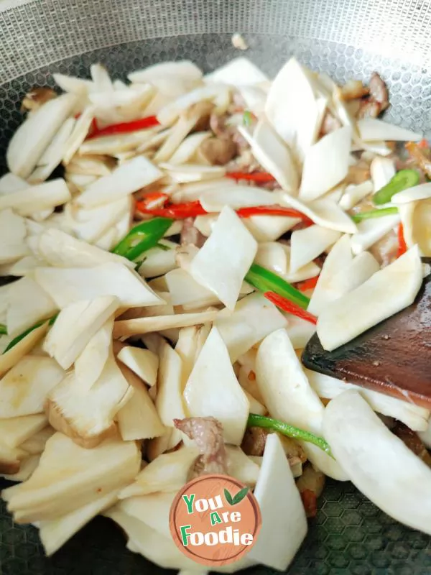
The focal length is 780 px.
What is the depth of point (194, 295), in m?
0.405
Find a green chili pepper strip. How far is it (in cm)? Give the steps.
Position in the image: (288, 430)
Opposite edges: (248, 416), (330, 447)
Span in pixels = sqrt((330 - 248)^2 + (447 - 416)^2) = 88 px
Actual span ≈ 4.1 cm
Depth = focal length * actual span / span in pixels = 780 * 4.1 / 88 = 36.3 cm
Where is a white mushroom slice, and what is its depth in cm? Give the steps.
Position in the image: (292, 395)
Opposite edges: (264, 339), (339, 480)
Span in pixels = sqrt((339 - 264)^2 + (480 - 339)^2) = 160 px
Actual span ≈ 7.6 cm
Depth = focal length * actual span / span in pixels = 780 * 7.6 / 160 = 37.0 cm
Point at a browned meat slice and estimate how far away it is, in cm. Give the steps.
Position in the image: (205, 445)
Opposite edges: (195, 417), (216, 473)
Span in pixels = sqrt((216 - 195)^2 + (473 - 417)^2) = 60 px
Actual span ≈ 2.6 cm
Depth = focal length * actual span / span in pixels = 780 * 2.6 / 60 = 33.8 cm
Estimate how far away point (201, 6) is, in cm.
50.9
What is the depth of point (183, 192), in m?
0.455
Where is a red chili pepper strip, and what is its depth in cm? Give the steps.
Position in the image: (272, 212)
Opposite edges: (237, 210), (309, 218)
Span in pixels = sqrt((309 - 237)^2 + (218 - 210)^2) = 72 px
Actual span ≈ 4.0 cm
Depth = focal length * actual span / span in pixels = 780 * 4.0 / 72 = 43.3 cm
